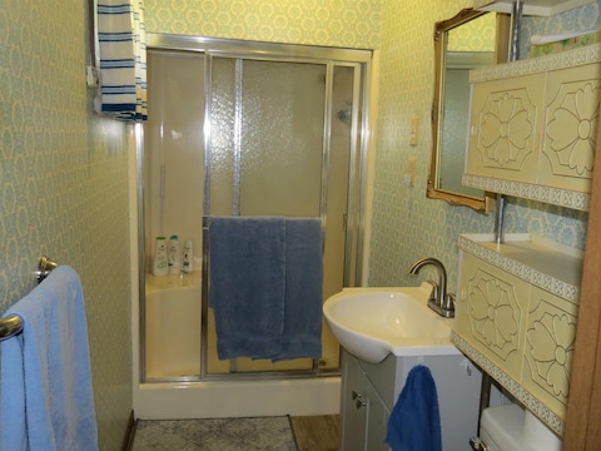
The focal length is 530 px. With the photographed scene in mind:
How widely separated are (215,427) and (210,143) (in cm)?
150

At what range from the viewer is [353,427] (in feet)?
6.66

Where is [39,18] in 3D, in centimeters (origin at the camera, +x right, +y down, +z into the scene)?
(-58, -46, 119)

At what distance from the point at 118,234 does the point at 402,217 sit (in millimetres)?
1272

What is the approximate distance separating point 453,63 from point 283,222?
1.22 meters

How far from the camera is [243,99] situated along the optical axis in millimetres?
2769

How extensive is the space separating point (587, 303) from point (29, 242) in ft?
3.42

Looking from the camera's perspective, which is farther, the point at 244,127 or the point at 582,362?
the point at 244,127

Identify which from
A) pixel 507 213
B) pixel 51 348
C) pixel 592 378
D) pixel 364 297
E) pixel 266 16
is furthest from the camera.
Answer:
pixel 266 16

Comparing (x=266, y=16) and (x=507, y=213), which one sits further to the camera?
(x=266, y=16)

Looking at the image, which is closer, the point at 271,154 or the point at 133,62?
the point at 133,62

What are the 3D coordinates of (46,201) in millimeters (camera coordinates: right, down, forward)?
(-585, -56, 1241)

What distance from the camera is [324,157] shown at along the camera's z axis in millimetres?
2883

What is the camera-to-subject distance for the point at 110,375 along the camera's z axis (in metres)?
2.18

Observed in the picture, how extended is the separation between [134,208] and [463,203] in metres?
1.69

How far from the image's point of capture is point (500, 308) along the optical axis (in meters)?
1.21

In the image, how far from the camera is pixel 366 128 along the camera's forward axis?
2.87 m

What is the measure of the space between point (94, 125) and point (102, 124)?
0.13 metres

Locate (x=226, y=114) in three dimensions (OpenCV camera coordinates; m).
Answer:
(-0.38, -0.57, 2.77)

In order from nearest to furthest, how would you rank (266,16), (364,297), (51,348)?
(51,348) → (364,297) → (266,16)

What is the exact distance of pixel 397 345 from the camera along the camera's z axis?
154 cm

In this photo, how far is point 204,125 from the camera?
274 cm

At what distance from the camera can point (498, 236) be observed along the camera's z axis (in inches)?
54.7
